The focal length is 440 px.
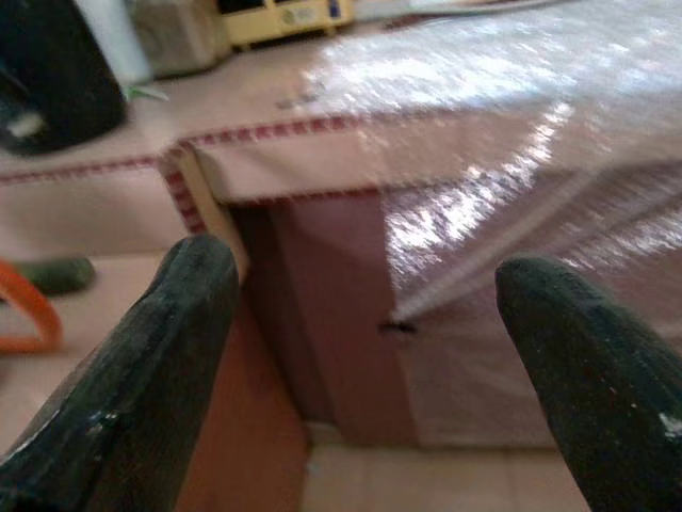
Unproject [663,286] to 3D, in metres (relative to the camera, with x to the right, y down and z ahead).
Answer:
(0.341, 0.033, 0.462)

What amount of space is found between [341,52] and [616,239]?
338 mm

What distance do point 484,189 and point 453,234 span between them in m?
0.060

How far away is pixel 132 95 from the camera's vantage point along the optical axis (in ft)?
2.125

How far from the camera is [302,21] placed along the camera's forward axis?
0.711m

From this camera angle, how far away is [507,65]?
0.378 meters

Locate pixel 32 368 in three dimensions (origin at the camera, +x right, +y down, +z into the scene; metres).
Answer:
(-0.264, 0.096, 0.366)

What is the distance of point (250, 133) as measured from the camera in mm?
428

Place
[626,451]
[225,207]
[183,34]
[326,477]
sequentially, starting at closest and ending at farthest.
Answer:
[626,451], [225,207], [183,34], [326,477]

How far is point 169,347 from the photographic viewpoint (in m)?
0.066

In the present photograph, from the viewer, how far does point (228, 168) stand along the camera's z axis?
44.8 centimetres

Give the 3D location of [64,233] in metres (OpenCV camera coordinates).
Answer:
(-0.314, -0.025, 0.484)

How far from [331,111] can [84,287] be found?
1.016 ft

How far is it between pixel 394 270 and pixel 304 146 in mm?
170

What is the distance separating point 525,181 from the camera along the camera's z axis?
392 mm

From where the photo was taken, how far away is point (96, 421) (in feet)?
0.181

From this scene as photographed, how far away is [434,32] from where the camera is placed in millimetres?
447

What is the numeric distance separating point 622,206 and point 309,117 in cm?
30.3

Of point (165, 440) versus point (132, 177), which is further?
point (132, 177)

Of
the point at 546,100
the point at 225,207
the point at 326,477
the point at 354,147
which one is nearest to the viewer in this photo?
the point at 546,100

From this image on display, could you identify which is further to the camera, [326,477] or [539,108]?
[326,477]

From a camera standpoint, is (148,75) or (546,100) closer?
(546,100)

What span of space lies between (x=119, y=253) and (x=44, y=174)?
109mm
